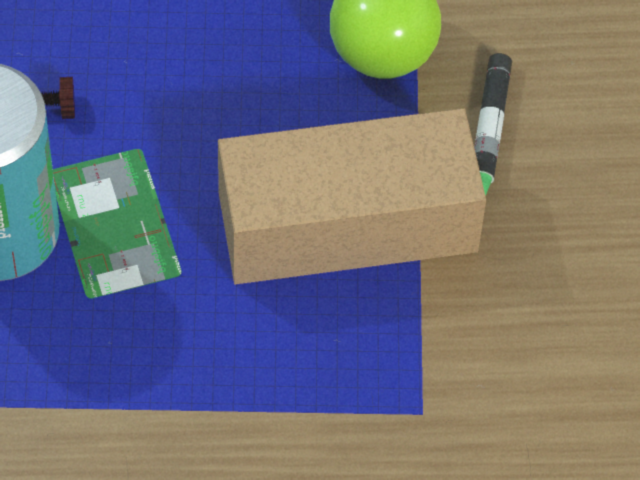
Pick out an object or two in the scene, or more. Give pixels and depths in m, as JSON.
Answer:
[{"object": "marker", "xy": [492, 116], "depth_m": 1.438}, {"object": "card", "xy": [115, 223], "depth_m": 1.410}]

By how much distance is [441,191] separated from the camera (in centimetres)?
136.0

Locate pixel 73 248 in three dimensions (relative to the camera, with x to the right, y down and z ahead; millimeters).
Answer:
(-136, 5, 1402)

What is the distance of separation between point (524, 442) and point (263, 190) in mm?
193

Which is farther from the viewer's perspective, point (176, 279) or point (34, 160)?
point (176, 279)

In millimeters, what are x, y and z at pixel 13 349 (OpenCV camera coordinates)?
(-165, 59, 1370)

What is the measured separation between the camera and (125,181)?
1424mm

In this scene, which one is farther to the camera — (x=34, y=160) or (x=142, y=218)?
(x=142, y=218)

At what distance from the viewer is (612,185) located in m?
1.43

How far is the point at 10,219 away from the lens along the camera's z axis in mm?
1335

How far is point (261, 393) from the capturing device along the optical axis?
136.0 centimetres

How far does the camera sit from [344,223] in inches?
53.37

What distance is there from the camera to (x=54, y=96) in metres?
1.43

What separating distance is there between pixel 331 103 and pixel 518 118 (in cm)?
10.7

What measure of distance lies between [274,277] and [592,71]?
231mm

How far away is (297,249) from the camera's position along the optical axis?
137.1 cm

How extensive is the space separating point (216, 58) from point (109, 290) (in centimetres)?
16.4
